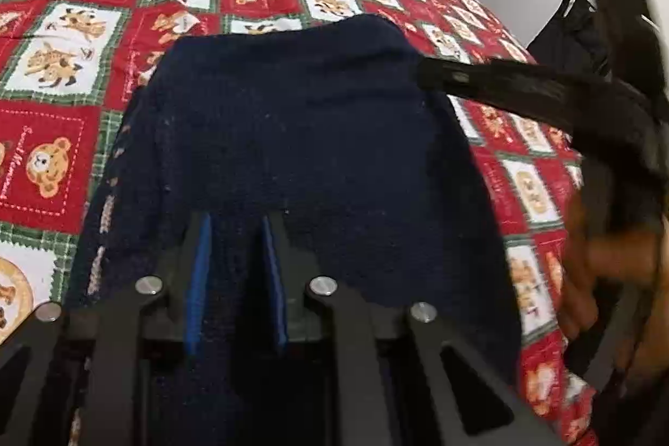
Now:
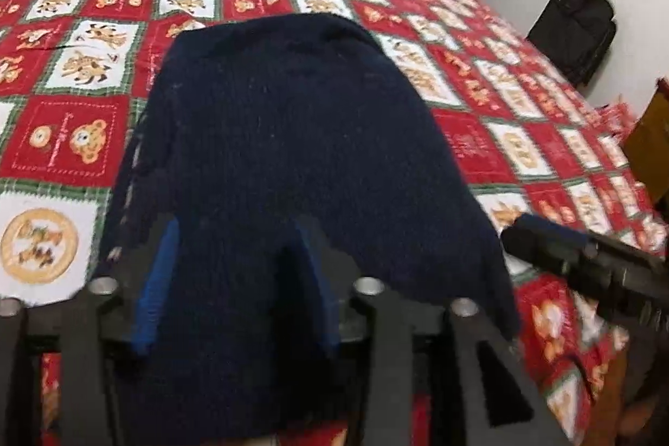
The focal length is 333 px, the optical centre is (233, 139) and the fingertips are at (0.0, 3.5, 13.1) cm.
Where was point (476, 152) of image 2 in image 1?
[492, 196]
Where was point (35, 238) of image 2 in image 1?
out of view
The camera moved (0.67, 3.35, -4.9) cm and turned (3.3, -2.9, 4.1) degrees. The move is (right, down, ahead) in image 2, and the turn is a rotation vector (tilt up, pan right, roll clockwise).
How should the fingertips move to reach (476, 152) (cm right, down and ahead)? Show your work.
Same point in image 1: (492, 196)
Lens distortion: too large to triangulate
Estimated depth ≈ 25.5 cm
Right of the camera ≈ 23.2 cm
Down from the camera ≈ 1.2 cm
Offset = (right, down, depth) - fingertips = (23.2, 1.2, 25.5) - (0.0, 3.5, 13.1) = (23.2, -2.3, 12.4) cm
Between the fingers? no
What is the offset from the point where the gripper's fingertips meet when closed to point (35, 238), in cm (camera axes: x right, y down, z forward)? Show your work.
Same point in image 1: out of view, so can't triangulate
Estimated depth ≈ 16.9 cm
Right of the camera ≈ -12.0 cm
Down from the camera ≈ 6.0 cm
Offset = (right, down, depth) - fingertips = (-12.0, 6.0, 16.9) - (0.0, 3.5, 13.1) = (-12.0, 2.5, 3.8) cm
Between the fingers? no
